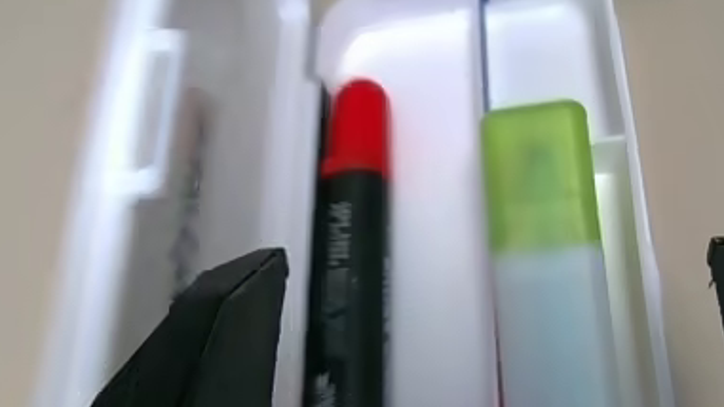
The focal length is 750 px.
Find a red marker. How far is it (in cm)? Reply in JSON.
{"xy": [350, 326], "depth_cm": 18.1}
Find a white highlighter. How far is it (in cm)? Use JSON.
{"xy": [548, 335], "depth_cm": 16.9}
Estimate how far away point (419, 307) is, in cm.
19.2
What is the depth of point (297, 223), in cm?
19.6
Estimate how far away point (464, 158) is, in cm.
20.7
